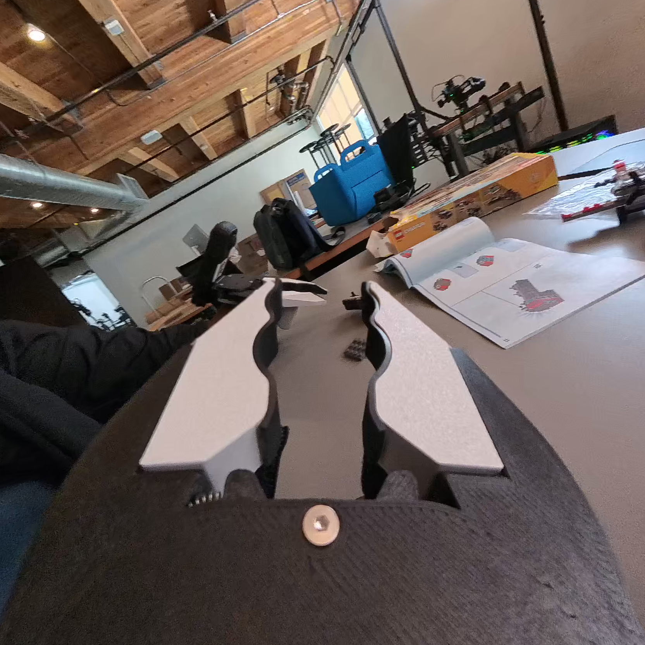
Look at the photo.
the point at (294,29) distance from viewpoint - 399 cm.
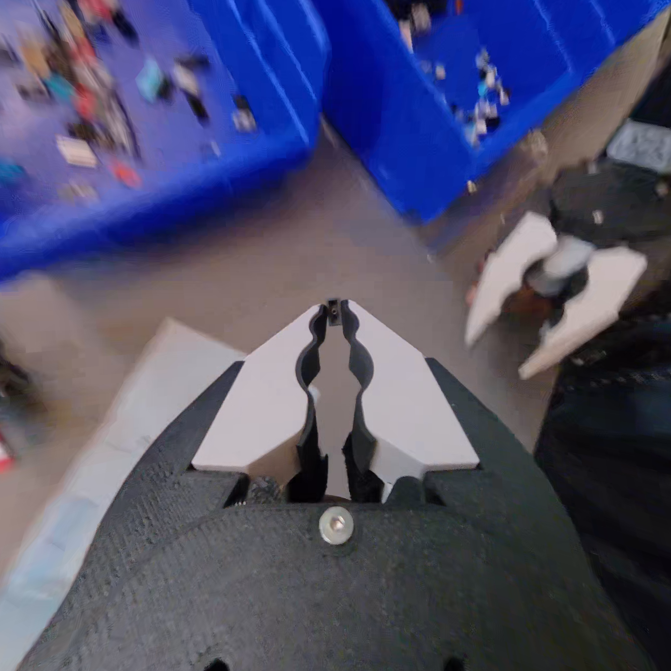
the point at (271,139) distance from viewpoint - 18 cm.
